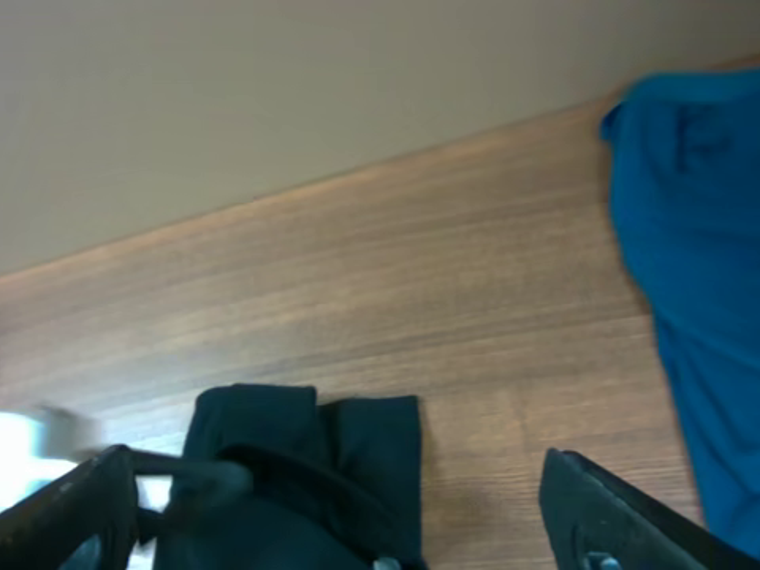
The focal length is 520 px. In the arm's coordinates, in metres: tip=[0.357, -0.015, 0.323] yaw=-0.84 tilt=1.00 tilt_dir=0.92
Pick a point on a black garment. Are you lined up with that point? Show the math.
Black garment: pixel (328, 515)
Going straight down, the gripper lands at: (476, 561)
Gap right in the picture ~ -0.097 m
Gap up in the picture ~ 0.028 m
Picture right, in the arm's axes = (cos(yaw), sin(yaw)) = (cos(-0.84), sin(-0.84)) = (0.667, -0.745)
Picture up, in the arm's axes = (-sin(yaw), cos(yaw)) = (0.745, 0.667)
Move = gap right * picture right + gap up * picture up = -0.097 * (0.667, -0.745) + 0.028 * (0.745, 0.667) = (-0.044, 0.091) m
Goal = tip + move = (0.357, -0.015) + (-0.044, 0.091) = (0.313, 0.076) m
Distance to move = sqrt((-0.044)**2 + 0.091**2) = 0.101 m
Lined up (within 0.02 m)? 0.101 >= 0.02, so no
